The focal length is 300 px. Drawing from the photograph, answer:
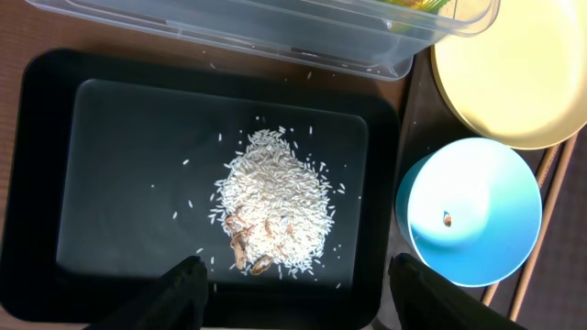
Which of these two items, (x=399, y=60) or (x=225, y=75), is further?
(x=399, y=60)

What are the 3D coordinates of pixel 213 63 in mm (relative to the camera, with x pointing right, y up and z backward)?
(-70, 87, -253)

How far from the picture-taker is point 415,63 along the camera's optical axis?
277 millimetres

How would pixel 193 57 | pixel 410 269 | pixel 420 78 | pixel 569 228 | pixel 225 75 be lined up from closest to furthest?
pixel 410 269 → pixel 225 75 → pixel 193 57 → pixel 420 78 → pixel 569 228

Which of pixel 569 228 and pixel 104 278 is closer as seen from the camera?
pixel 104 278

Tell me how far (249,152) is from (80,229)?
0.489 feet

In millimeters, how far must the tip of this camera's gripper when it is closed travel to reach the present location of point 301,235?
169

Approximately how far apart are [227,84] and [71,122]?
0.128m

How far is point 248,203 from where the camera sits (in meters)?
0.251

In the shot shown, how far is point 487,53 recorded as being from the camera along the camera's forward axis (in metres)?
0.286

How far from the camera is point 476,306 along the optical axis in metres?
0.061

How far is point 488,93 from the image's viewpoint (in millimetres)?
285

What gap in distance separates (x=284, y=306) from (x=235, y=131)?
0.154 metres

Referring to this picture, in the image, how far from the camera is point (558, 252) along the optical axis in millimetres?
300

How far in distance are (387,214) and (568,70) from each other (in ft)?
0.807

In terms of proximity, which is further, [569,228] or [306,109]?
[569,228]

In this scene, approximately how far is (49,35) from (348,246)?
0.305 metres

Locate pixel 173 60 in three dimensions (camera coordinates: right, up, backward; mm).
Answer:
(-103, 88, -249)

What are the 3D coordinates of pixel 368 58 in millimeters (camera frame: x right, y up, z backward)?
(63, 93, -257)

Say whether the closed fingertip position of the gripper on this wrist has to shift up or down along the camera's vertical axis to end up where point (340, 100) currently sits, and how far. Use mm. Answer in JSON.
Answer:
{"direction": "up", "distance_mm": 88}

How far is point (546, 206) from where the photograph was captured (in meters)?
0.297

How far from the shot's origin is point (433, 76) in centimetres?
28.1

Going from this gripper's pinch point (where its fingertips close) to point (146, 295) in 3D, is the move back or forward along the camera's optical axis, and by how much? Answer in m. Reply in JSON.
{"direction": "back", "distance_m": 0.026}

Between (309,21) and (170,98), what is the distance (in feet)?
0.425

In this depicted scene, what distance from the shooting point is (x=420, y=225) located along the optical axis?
0.276 metres

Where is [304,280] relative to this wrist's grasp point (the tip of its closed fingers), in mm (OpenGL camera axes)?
(8, -69, -169)

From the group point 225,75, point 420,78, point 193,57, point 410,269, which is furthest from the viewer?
point 420,78
